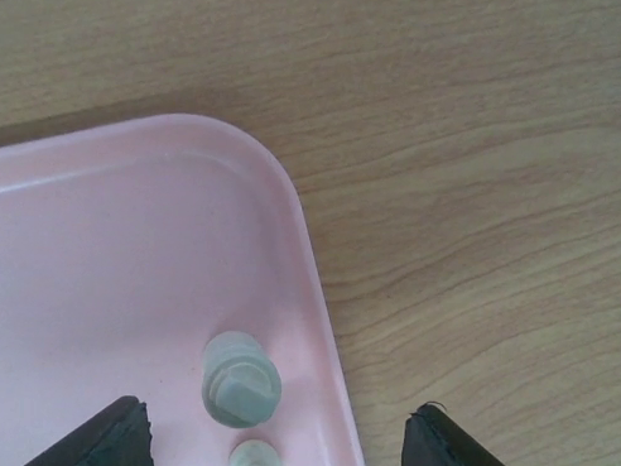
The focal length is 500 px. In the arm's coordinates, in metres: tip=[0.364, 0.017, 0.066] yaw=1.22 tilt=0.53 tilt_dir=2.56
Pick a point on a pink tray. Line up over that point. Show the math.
Pink tray: pixel (58, 275)
Where the gripper would land: (276, 416)
Gap right in the picture ≈ -0.058 m
Gap up in the picture ≈ 0.031 m
Picture right, in the arm's axes = (cos(yaw), sin(yaw)) = (cos(1.22), sin(1.22)) = (0.344, 0.939)
Picture up, in the arm's axes = (-sin(yaw), cos(yaw)) = (-0.939, 0.344)
Move = gap right × picture right + gap up × picture up = -0.058 × (0.344, 0.939) + 0.031 × (-0.939, 0.344) = (-0.049, -0.044) m
Goal = tip + move = (0.364, 0.017) + (-0.049, -0.044) = (0.315, -0.027) m
Length of the move = √((-0.049)² + (-0.044)²) = 0.066 m
Lined up before moving (within 0.02 m)? 0.066 ≥ 0.02, so no
